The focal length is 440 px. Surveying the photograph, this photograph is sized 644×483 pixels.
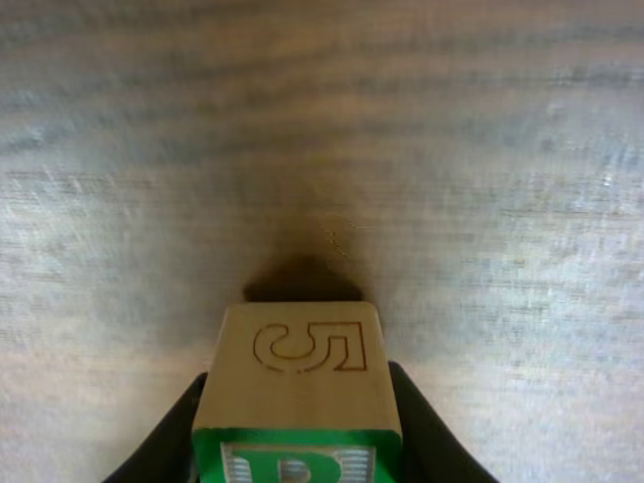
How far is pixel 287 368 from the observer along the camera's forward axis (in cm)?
7.3

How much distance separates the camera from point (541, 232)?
79 millimetres

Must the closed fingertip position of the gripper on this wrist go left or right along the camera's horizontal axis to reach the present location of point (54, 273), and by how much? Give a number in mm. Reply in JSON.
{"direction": "left", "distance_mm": 48}

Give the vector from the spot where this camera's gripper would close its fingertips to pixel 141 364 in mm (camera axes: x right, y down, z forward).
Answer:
(-38, -3, 13)

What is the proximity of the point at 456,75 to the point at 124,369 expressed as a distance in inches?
3.99

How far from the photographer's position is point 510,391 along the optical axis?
109 mm

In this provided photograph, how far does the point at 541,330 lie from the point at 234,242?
2.63 inches

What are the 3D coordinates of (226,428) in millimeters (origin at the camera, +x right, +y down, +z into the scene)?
(-14, 28, 63)

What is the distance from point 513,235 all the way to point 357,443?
44mm

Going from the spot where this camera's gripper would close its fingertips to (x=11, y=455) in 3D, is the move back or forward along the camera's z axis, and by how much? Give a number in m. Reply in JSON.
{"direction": "forward", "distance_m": 0.051}

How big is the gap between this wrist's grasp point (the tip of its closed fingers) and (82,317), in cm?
5.0

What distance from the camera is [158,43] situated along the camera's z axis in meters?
0.059

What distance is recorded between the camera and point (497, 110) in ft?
0.213

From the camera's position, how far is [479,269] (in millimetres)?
84

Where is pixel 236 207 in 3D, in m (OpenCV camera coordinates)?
(-0.015, -0.006, 0.076)

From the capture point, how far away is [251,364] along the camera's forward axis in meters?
0.073

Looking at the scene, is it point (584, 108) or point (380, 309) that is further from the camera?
point (380, 309)

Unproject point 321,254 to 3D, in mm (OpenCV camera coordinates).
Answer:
(0, 2, 83)

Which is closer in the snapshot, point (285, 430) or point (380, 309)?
point (285, 430)

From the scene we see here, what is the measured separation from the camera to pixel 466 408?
115mm

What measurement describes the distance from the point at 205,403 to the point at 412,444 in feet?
0.105

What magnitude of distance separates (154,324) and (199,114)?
5.3cm

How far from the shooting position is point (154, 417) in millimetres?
124
